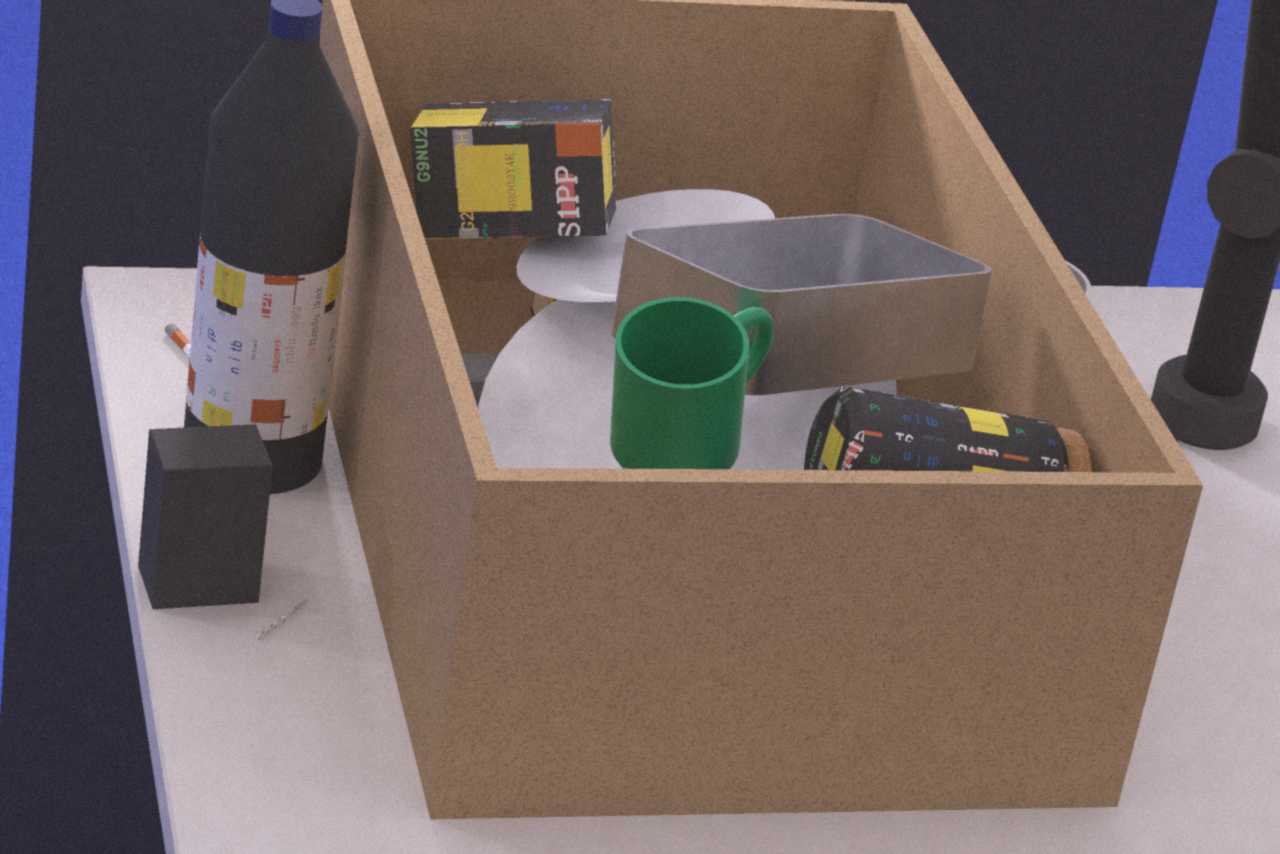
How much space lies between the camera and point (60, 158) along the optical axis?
2.634 metres

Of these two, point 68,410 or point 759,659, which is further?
point 68,410

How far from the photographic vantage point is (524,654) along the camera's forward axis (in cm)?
185.0

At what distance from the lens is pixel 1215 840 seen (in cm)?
198.2

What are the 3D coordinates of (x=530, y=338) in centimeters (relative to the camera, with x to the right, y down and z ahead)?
(-7.0, -5.6, 222.1)

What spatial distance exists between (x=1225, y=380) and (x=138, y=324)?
2.386 feet

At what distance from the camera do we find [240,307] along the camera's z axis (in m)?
2.080

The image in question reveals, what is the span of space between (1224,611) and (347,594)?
0.554m

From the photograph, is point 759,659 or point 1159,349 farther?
point 1159,349

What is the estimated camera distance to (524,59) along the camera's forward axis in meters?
2.325

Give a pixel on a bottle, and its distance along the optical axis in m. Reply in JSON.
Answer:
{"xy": [274, 248], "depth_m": 2.057}

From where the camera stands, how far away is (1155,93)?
110.56 inches

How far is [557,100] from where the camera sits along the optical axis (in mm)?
2346

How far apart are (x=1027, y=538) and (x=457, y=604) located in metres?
0.310

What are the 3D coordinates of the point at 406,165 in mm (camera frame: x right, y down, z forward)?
(-157, -176, 2349)

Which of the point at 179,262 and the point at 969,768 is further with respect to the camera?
the point at 179,262

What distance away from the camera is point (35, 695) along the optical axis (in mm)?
2894

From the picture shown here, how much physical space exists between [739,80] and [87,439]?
2.275 feet
